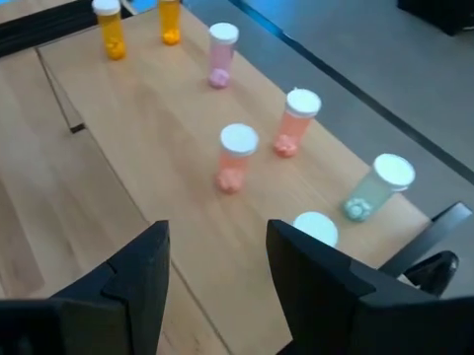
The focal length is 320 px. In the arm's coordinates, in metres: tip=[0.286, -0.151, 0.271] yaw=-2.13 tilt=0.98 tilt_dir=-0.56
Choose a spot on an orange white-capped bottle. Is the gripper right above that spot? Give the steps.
Orange white-capped bottle: pixel (238, 137)
Spot straight below the gripper: (207, 318)
Error right in the picture ≈ 0.022 m
Error up in the picture ≈ 0.107 m
Picture right, in the arm's axes = (cos(yaw), sin(yaw)) = (cos(-2.13), sin(-2.13)) = (-0.531, -0.848)
Picture up, in the arm's axes = (-sin(yaw), cos(yaw)) = (0.848, -0.531)
Move = error right × picture right + error up × picture up = 0.022 × (-0.531, -0.848) + 0.107 × (0.848, -0.531) = (0.079, -0.075) m
New position = tip + move = (0.286, -0.151) + (0.079, -0.075) = (0.365, -0.226) m
Distance to move = √(0.079² + (-0.075)²) = 0.109 m
Lined up (within 0.02 m)? 0.109 ≥ 0.02, so no
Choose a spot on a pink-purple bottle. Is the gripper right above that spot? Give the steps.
Pink-purple bottle: pixel (224, 33)
Spot straight below the gripper: (207, 318)
Error right in the picture ≈ 0.019 m
Error up in the picture ≈ 0.231 m
Picture right, in the arm's axes = (cos(yaw), sin(yaw)) = (cos(-2.13), sin(-2.13)) = (-0.531, -0.848)
Picture up, in the arm's axes = (-sin(yaw), cos(yaw)) = (0.848, -0.531)
Move = error right × picture right + error up × picture up = 0.019 × (-0.531, -0.848) + 0.231 × (0.848, -0.531) = (0.186, -0.139) m
New position = tip + move = (0.286, -0.151) + (0.186, -0.139) = (0.472, -0.290) m
Distance to move = √(0.186² + (-0.139)²) = 0.232 m
Lined up (within 0.02 m)? 0.232 ≥ 0.02, so no
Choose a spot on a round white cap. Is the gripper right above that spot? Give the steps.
Round white cap: pixel (394, 169)
Spot straight below the gripper: (207, 318)
Error right in the picture ≈ 0.127 m
Error up in the picture ≈ 0.080 m
Picture right, in the arm's axes = (cos(yaw), sin(yaw)) = (cos(-2.13), sin(-2.13)) = (-0.531, -0.848)
Picture up, in the arm's axes = (-sin(yaw), cos(yaw)) = (0.848, -0.531)
Move = error right × picture right + error up × picture up = 0.127 × (-0.531, -0.848) + 0.080 × (0.848, -0.531) = (0.000, -0.150) m
New position = tip + move = (0.286, -0.151) + (0.000, -0.150) = (0.286, -0.301) m
Distance to move = √(0.000² + (-0.150)²) = 0.150 m
Lined up (within 0.02 m)? 0.150 ≥ 0.02, so no
